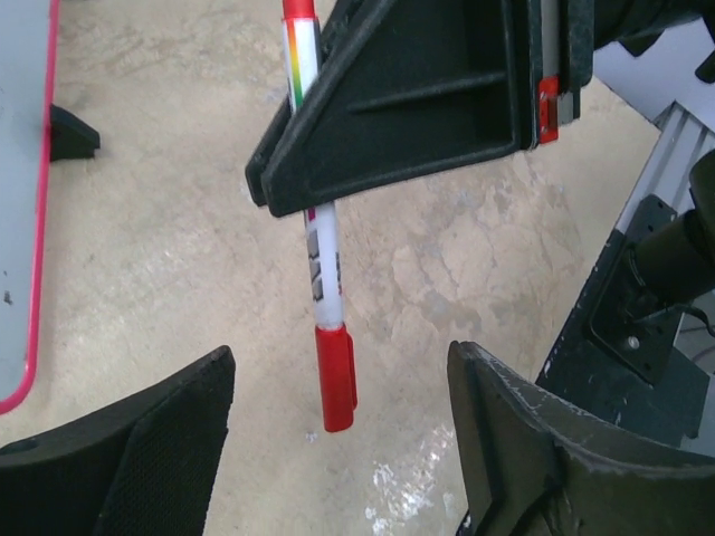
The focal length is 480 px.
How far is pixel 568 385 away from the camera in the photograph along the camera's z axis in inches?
13.03

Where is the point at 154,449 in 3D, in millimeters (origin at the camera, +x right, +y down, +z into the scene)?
(-35, 31, 83)

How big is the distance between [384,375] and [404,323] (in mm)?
40

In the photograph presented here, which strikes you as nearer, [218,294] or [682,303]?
[218,294]

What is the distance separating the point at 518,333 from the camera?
13.46 inches

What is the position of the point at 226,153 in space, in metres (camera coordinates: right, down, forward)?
(-0.090, -0.079, 0.335)

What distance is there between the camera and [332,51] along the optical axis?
5.27 inches

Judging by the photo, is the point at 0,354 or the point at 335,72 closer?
the point at 335,72

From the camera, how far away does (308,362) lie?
0.934ft

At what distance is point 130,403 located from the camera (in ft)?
0.306

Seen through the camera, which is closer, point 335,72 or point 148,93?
point 335,72

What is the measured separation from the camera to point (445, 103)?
14.8 centimetres

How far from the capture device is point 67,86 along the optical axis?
0.321 meters

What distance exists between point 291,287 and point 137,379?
0.100 metres

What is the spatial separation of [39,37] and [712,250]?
1.499ft

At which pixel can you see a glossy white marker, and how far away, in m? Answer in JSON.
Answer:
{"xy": [322, 251], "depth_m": 0.151}

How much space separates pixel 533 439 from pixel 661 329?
365 mm

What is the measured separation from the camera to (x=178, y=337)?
26.9cm
